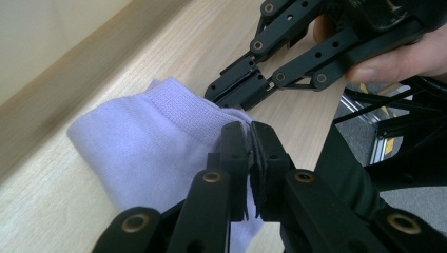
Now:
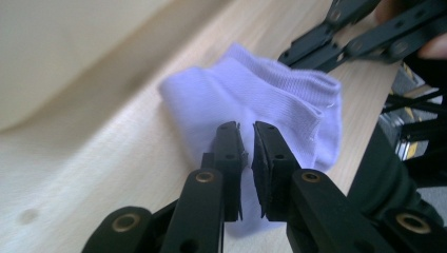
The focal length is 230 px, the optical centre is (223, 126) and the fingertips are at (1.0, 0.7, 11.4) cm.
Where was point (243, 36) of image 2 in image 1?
[173, 67]
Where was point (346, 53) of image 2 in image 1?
[274, 82]
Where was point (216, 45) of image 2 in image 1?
[142, 80]
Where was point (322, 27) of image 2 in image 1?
[246, 59]
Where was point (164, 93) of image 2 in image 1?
[75, 136]
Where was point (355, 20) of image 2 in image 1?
[289, 44]
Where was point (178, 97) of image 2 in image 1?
[92, 138]
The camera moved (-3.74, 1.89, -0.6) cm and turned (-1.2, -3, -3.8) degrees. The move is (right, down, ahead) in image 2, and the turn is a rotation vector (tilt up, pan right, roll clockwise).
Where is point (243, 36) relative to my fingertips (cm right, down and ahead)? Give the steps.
Match in image 1: (173, 67)
Lens distortion: small
Corrected for the turn = (173, 67) rotated by (1.2, 3, 3.8) degrees = (189, 60)
Disparity in x = 189 - 243 = -54 px
Pixels from centre = 189 - 223 = -34 px
Depth = (focal length · move right - pixels from centre · move ahead) / disparity = (230 · (-3.74) - (-34) · (-0.6)) / (-54) = (-860.2 - 20.4) / (-54) = -880.6 / (-54) = 16.3 cm
Right of the camera = (x - centre x) · depth / focal length = (243 - 223) · 16.3 / 230 = 1.4 cm
Down from the camera = (y - centre y) · depth / focal length = (36 - 126) · 16.3 / 230 = -6.4 cm
Offset = (right, down, depth) - fingertips = (1.4, -6.4, 16.3) - (1.0, 0.7, 11.4) = (0.4, -7.1, 4.9) cm
Would closing now pinch that exact spot? no
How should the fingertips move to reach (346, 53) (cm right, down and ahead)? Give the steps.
Match in image 1: (274, 82)
Lens distortion: small
Corrected for the turn = (274, 82) rotated by (1.2, 3, 3.8) degrees = (290, 80)
Disparity in x = 290 - 346 = -56 px
Pixels from centre = 290 - 223 = 67 px
Depth = (focal length · move right - pixels from centre · move ahead) / disparity = (230 · (-3.74) - 67 · (-0.6)) / (-56) = (-860.2 - (-40.2)) / (-56) = -820 / (-56) = 14.6 cm
Right of the camera = (x - centre x) · depth / focal length = (346 - 223) · 14.6 / 230 = 7.8 cm
Down from the camera = (y - centre y) · depth / focal length = (53 - 126) · 14.6 / 230 = -4.6 cm
Offset = (right, down, depth) - fingertips = (7.8, -4.6, 14.6) - (1.0, 0.7, 11.4) = (6.8, -5.3, 3.2) cm
Would closing now pinch that exact spot? no
